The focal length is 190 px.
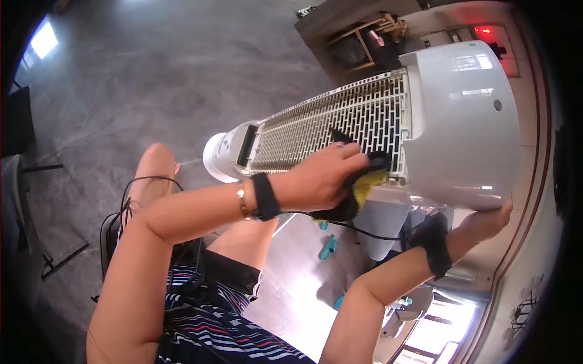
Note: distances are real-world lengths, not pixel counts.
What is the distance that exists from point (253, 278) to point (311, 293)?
1.212 meters

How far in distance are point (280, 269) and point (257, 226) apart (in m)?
0.854

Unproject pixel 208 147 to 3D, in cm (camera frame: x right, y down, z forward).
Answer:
(-38.4, -13.6, 90.1)

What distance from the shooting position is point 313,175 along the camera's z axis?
0.223 meters

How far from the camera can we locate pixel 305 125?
41.1 centimetres

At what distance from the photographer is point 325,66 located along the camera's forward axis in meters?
1.342

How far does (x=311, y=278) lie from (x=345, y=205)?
138.4 cm

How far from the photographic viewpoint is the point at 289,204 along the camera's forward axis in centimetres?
22.7

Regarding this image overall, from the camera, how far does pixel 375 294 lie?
0.245 m

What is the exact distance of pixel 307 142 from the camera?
1.269 feet

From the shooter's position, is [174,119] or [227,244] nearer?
[227,244]

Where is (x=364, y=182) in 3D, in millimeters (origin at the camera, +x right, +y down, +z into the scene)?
(103, 11, 220)

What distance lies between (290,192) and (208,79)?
3.123ft

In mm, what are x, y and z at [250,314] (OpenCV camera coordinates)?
(-244, 1058, 1094)

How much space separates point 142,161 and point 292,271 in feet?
4.024

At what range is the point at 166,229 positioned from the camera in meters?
0.204

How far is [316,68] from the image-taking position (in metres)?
1.316

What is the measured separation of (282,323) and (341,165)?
5.141 feet

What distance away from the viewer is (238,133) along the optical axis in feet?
1.993
